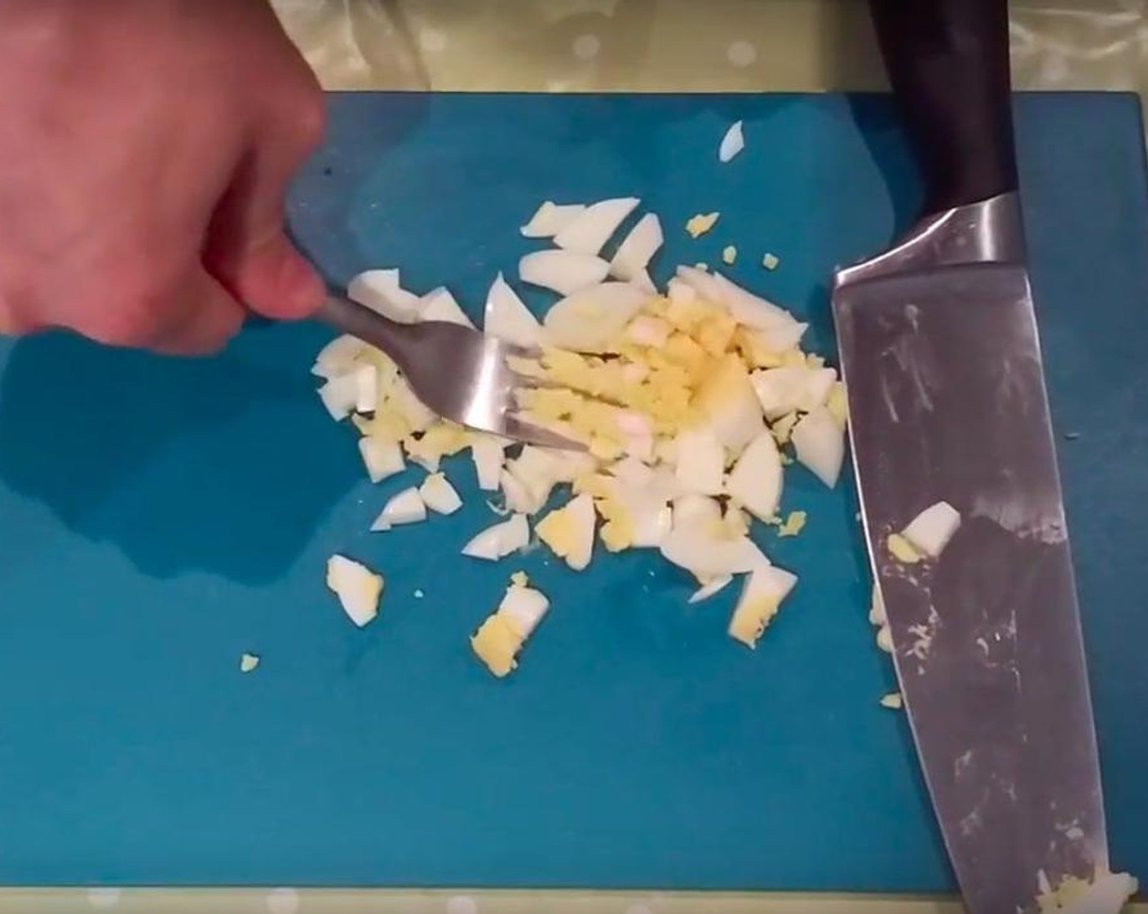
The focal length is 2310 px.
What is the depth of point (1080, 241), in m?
0.565
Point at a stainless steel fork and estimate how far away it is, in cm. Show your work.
Location: (449, 370)
Opposite edges: (327, 299), (580, 446)
Apparent size = sqrt((580 - 327)**2 + (446 - 299)**2) = 293 px
Real size ~ 6.9 cm
Depth = focal length * real size / apparent size = 2310 * 6.9 / 293 = 54.4 cm
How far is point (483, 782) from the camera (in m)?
0.529
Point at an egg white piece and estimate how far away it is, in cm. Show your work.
Location: (593, 317)
Opposite edges: (546, 337), (646, 292)
Apparent size = sqrt((646 - 546)**2 + (337 - 292)**2) = 110 px
Real size ~ 2.6 cm
Depth = focal length * real size / apparent size = 2310 * 2.6 / 110 = 54.6 cm
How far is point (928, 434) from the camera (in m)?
0.531
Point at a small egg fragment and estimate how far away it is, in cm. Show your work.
Location: (820, 445)
Opposite edges: (812, 412), (832, 488)
Apparent size = sqrt((832 - 812)**2 + (488 - 412)**2) = 79 px
Real size ~ 1.8 cm
Depth = focal length * real size / apparent size = 2310 * 1.8 / 79 = 52.6 cm
